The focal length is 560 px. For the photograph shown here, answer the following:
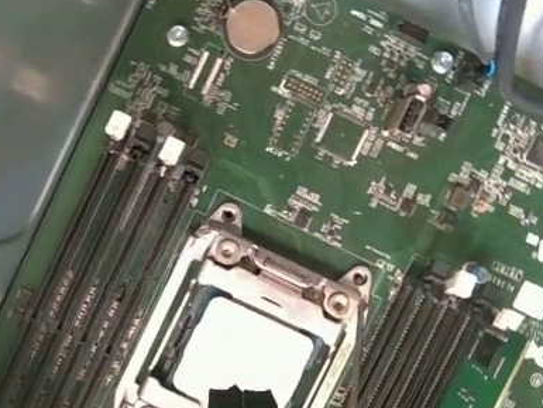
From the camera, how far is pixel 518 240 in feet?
0.756

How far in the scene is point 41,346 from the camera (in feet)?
0.677

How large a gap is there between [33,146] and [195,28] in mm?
80

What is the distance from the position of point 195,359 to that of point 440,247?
0.105 m

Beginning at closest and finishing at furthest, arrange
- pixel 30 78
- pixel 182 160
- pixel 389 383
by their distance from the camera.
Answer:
pixel 30 78
pixel 182 160
pixel 389 383

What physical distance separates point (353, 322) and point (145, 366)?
82 millimetres

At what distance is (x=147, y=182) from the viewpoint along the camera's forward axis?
8.03 inches

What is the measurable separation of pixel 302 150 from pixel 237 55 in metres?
0.044

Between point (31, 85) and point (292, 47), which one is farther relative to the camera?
point (292, 47)

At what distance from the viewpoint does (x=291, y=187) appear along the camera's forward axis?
21.7cm

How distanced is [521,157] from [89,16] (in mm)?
170

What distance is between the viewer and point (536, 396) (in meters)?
0.235

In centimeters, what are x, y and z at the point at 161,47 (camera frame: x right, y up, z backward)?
(-4.2, 5.9, -20.8)

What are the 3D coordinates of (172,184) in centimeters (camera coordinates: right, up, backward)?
(-3.7, 0.7, -20.7)

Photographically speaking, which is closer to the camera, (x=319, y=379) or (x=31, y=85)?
(x=31, y=85)

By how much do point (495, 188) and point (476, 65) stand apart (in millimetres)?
48

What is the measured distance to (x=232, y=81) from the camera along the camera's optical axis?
0.212 metres

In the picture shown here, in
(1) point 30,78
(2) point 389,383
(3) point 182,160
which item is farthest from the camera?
(2) point 389,383

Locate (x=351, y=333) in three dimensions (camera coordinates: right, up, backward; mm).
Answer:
(31, -50, -221)

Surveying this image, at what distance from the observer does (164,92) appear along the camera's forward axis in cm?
20.9

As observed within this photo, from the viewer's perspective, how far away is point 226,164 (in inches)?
8.40

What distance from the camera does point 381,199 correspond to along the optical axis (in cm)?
22.2

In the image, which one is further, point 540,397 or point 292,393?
point 540,397
